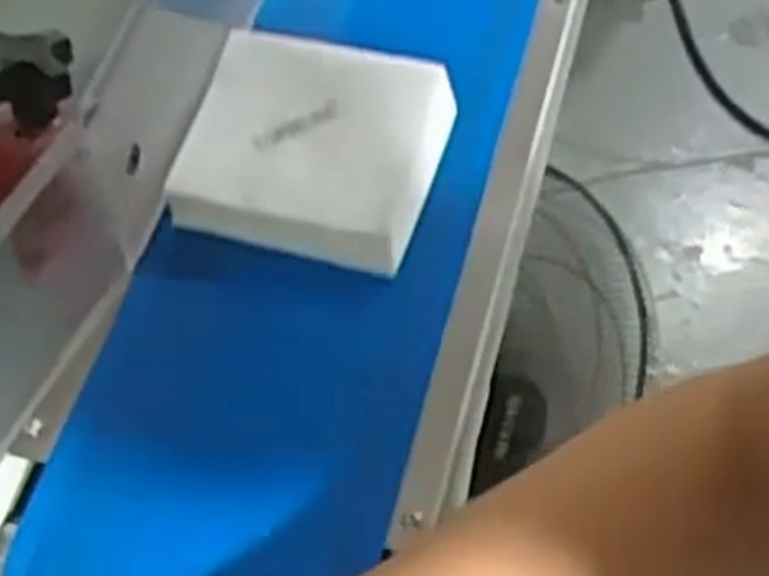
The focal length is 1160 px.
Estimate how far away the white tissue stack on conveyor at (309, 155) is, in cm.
58.6
